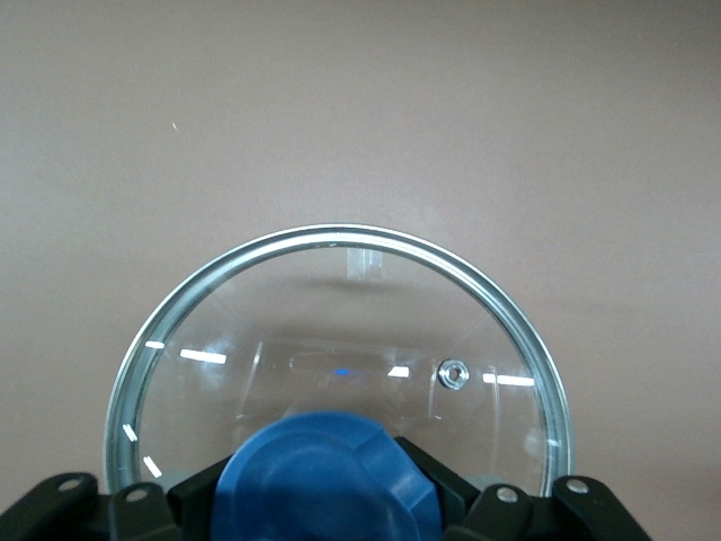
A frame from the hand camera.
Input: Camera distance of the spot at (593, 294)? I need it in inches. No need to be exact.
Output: 12 inches
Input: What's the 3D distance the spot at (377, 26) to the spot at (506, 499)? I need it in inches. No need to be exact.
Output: 12 inches
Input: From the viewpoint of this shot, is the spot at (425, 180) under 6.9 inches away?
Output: no
